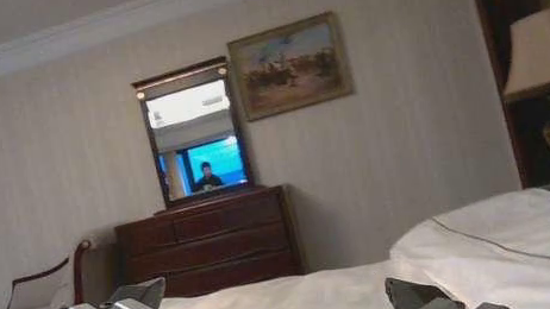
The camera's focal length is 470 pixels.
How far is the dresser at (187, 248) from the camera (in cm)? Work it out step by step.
Physical span ≈ 116.9 cm
Opposite edges: (122, 262), (294, 227)
Apparent span = sqrt((294 - 122)^2 + (262 - 227)^2) = 176 px
Depth = focal length * physical span / apparent span = 470 * 116.9 / 176 = 312.2 cm
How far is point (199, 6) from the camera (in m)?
3.49
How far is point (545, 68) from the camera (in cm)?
186.9
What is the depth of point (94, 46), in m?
3.62
